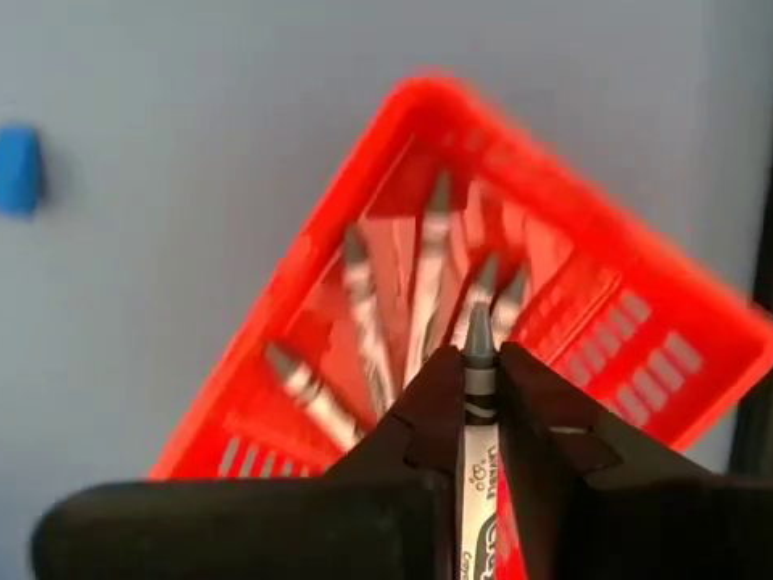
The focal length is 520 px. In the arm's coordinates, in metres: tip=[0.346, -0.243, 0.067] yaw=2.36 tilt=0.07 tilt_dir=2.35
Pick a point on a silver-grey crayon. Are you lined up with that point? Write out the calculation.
Silver-grey crayon: pixel (358, 281)
Spot straight below the gripper: (448, 275)
Gap right in the image ≈ -0.029 m
Gap up in the image ≈ 0.001 m
Image right, in the arm's axes = (cos(yaw), sin(yaw)) = (cos(2.36), sin(2.36)) = (-0.710, 0.704)
Image up, in the arm's axes = (-sin(yaw), cos(yaw)) = (-0.704, -0.710)
Move = gap right × image right + gap up × image up = -0.029 × (-0.710, 0.704) + 0.001 × (-0.704, -0.710) = (0.020, -0.021) m
Goal = tip + move = (0.346, -0.243) + (0.020, -0.021) = (0.366, -0.264) m
Length of the move = √(0.020² + (-0.021)²) = 0.029 m
Lined up (within 0.02 m)? 0.029 ≥ 0.02, so no
